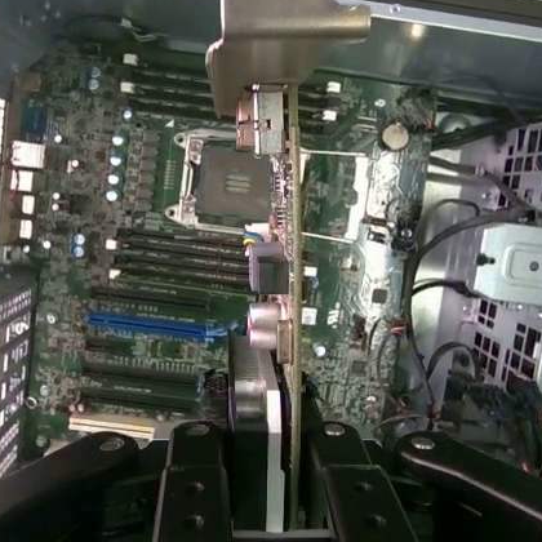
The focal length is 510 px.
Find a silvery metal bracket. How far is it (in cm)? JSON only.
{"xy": [283, 18], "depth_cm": 9.3}
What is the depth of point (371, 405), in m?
0.401
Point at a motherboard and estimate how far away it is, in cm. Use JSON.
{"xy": [154, 200], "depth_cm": 38.4}
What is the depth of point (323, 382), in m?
0.399
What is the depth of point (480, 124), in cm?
39.7
